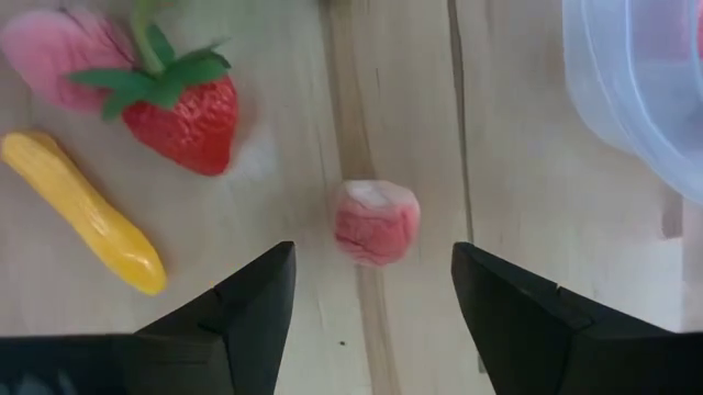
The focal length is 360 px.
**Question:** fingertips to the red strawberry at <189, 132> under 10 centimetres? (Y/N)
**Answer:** Y

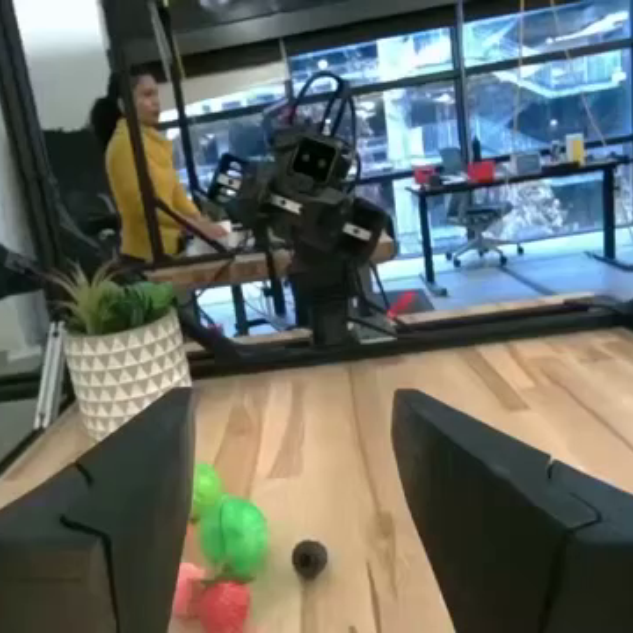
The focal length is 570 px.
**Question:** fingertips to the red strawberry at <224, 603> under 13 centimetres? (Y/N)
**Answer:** N

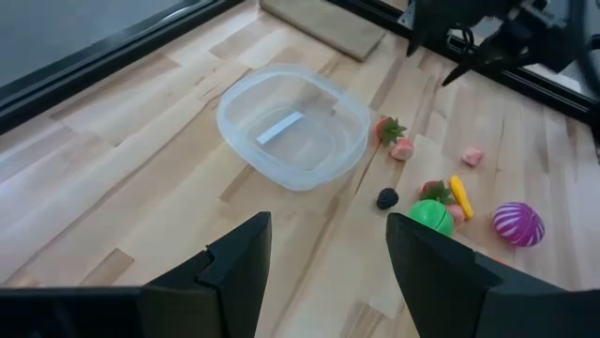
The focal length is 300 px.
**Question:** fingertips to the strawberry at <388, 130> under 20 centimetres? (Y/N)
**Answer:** N

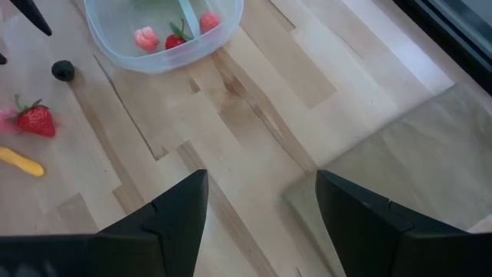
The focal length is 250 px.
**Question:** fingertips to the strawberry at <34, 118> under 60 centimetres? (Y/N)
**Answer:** Y

